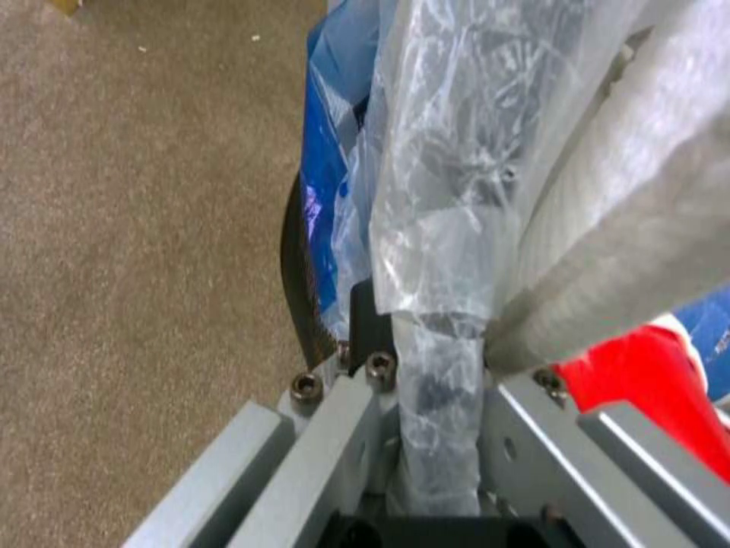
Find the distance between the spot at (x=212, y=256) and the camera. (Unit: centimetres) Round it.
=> ~40 centimetres
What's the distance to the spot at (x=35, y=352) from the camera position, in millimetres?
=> ~317 millimetres
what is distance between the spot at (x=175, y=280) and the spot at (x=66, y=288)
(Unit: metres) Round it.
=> ~0.09 metres
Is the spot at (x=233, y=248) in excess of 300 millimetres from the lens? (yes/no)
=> yes
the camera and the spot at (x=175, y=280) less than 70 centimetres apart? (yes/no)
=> yes
